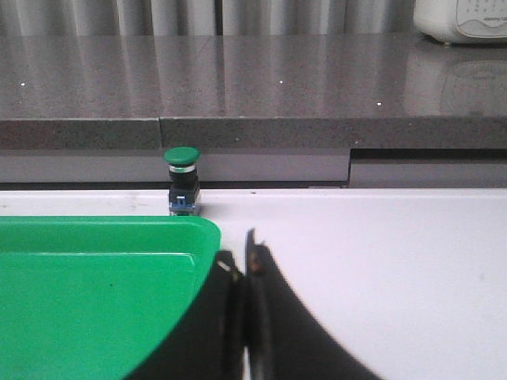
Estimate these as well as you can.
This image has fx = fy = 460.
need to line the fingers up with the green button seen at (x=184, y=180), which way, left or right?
left
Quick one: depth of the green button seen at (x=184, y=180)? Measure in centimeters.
47.7 cm
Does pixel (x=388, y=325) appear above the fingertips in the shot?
no
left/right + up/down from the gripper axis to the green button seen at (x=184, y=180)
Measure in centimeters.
left: 5.8 cm and down: 11.7 cm
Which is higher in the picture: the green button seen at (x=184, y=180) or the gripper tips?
the green button seen at (x=184, y=180)
